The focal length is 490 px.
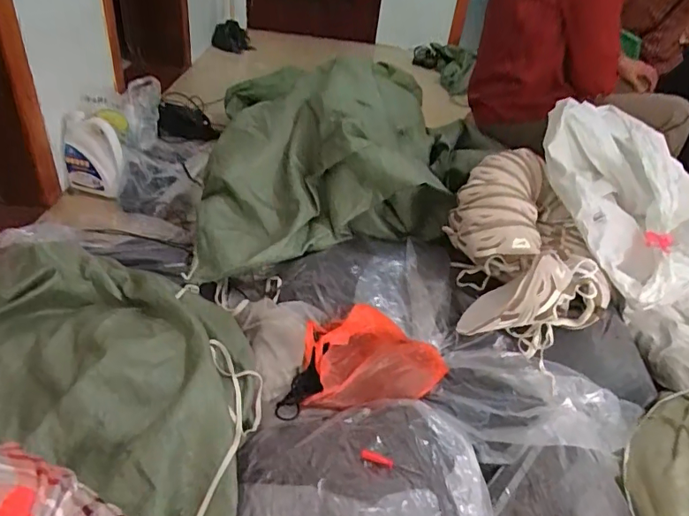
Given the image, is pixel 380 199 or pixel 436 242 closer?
pixel 380 199

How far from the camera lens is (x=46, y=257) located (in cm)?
90.5

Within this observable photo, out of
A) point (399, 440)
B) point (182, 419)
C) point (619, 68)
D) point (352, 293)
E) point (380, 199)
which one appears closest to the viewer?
point (182, 419)

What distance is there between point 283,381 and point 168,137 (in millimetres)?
1186

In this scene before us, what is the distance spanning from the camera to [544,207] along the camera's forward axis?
1.118 metres

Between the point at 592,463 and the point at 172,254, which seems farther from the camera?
the point at 172,254

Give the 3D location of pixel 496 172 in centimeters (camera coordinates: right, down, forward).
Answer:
(34.2, -19.1, 110.5)

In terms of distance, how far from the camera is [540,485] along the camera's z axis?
2.573 ft

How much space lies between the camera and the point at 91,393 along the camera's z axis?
757mm

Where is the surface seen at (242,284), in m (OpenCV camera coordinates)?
(-0.238, 0.063, 1.149)

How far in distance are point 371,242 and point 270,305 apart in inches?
14.53

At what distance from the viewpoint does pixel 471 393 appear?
909 mm

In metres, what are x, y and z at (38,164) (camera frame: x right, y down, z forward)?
(-0.895, -0.272, 1.440)

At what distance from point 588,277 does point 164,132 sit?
1.448 meters

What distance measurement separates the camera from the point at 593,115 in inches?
43.34

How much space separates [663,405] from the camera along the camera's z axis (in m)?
0.976

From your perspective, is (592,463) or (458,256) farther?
(458,256)

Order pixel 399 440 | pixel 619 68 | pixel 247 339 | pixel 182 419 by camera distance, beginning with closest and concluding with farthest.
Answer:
pixel 182 419 → pixel 399 440 → pixel 247 339 → pixel 619 68

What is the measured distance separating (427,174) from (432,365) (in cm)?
55.4

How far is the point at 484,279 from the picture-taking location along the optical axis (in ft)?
3.496

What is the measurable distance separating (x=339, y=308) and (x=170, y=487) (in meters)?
0.429

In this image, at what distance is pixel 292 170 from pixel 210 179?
0.670 ft

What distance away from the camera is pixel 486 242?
3.142 feet
